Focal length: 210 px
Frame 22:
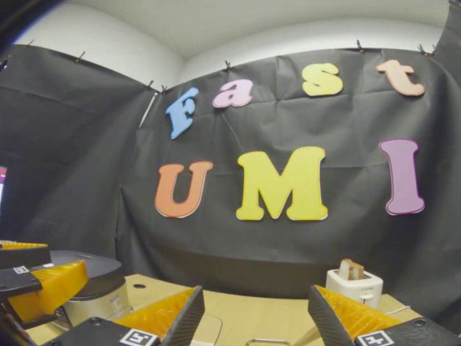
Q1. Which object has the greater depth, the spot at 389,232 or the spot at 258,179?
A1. the spot at 258,179

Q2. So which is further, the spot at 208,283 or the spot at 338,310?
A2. the spot at 208,283

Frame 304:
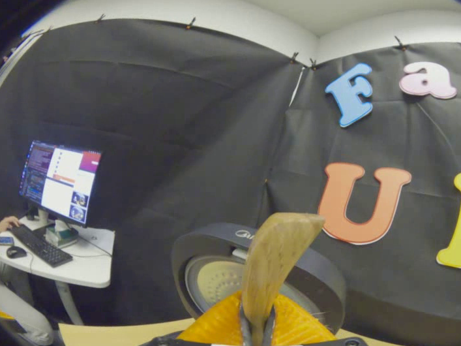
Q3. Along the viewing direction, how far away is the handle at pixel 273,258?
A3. 90 millimetres

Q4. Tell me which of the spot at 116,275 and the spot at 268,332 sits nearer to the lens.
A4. the spot at 268,332

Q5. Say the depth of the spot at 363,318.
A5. 388 millimetres

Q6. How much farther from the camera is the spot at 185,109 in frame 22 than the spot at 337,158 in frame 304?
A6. 510 millimetres

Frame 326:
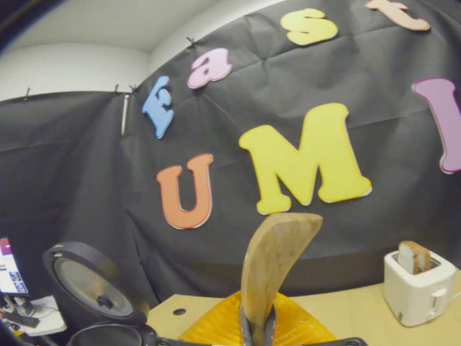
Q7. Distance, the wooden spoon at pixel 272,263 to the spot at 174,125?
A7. 949 millimetres

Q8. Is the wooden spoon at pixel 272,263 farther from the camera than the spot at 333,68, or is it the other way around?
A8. the spot at 333,68

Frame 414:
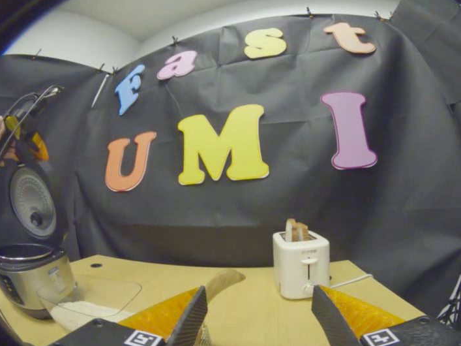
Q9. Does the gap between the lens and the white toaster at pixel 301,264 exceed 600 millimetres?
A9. no

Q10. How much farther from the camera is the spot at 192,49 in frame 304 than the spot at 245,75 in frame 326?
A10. 293 millimetres

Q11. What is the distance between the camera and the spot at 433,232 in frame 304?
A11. 339 millimetres

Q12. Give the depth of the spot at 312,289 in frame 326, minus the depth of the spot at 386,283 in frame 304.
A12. 144 millimetres

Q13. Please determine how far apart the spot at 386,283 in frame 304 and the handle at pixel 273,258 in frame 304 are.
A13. 602 millimetres

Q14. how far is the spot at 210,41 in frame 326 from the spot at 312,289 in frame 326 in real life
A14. 1292 millimetres

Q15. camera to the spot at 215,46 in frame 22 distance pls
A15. 2200 millimetres

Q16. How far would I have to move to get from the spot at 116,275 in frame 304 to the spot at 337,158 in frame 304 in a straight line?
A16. 1150 millimetres

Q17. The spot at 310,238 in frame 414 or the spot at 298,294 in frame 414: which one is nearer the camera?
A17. the spot at 298,294 in frame 414

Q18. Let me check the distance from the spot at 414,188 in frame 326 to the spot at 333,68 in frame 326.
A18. 466 millimetres

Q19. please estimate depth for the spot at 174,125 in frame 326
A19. 942 millimetres

